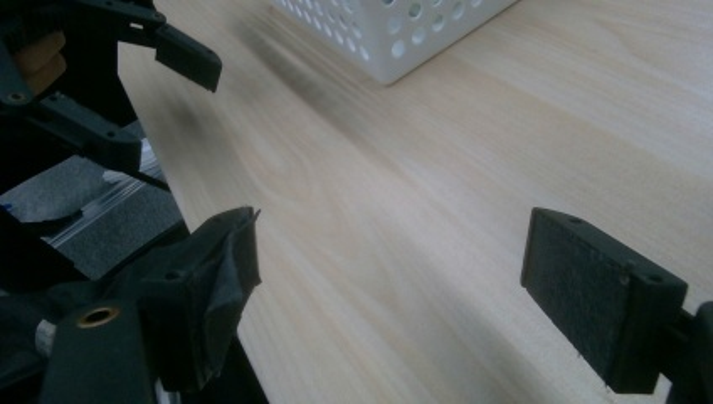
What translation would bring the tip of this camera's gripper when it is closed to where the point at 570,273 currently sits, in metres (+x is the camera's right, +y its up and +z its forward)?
(0.038, -0.009, -0.033)

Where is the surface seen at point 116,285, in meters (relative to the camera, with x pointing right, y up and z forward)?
(-0.212, -0.074, 0.323)

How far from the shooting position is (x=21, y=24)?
0.185 metres

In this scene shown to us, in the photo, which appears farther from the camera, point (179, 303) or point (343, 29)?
point (343, 29)

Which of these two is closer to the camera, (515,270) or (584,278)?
(584,278)

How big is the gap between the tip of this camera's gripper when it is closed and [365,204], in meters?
0.071

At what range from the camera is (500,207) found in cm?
16.2

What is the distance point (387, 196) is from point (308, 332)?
0.074 metres

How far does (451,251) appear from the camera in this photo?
0.516 feet

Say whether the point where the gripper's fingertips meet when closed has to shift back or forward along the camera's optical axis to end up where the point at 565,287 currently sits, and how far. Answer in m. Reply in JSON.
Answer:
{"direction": "back", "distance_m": 0.031}

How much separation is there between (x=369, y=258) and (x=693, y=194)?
0.132m

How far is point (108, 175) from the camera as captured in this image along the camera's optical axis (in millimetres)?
1261

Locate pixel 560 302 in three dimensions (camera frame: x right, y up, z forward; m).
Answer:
(0.047, -0.023, 0.083)

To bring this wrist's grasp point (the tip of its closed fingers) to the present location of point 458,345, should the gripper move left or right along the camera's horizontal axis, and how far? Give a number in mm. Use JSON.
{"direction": "right", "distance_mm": 29}

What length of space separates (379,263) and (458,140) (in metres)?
0.078

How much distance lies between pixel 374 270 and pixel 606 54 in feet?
0.558

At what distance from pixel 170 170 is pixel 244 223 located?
7.19 inches

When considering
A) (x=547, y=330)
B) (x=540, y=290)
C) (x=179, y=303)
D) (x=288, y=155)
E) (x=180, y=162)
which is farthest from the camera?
(x=180, y=162)

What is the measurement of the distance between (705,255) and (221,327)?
16.2 cm

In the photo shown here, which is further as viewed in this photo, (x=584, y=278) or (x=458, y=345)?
(x=458, y=345)

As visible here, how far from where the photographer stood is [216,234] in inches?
3.16

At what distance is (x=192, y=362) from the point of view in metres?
0.065

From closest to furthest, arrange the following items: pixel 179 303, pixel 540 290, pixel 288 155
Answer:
pixel 179 303, pixel 540 290, pixel 288 155

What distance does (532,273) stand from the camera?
9.4cm

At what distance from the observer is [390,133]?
206 mm

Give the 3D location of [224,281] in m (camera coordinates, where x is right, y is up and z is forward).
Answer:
(-0.027, -0.017, 0.075)

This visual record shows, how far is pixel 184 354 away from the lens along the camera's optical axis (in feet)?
0.213
